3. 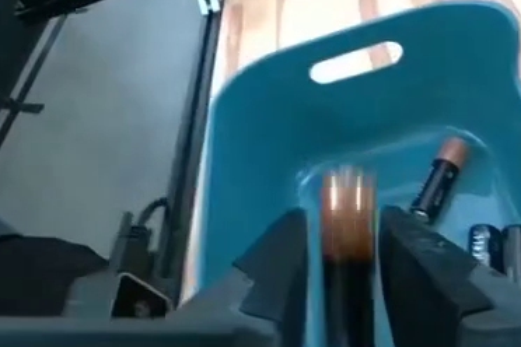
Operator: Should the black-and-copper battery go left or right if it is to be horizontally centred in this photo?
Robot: Left
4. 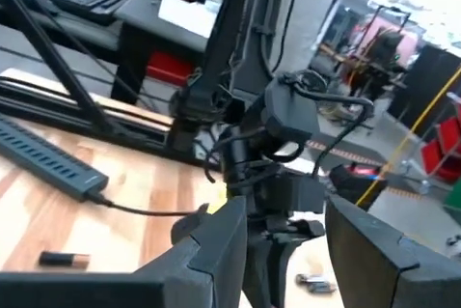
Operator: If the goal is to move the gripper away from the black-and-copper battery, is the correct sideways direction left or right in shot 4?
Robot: Right
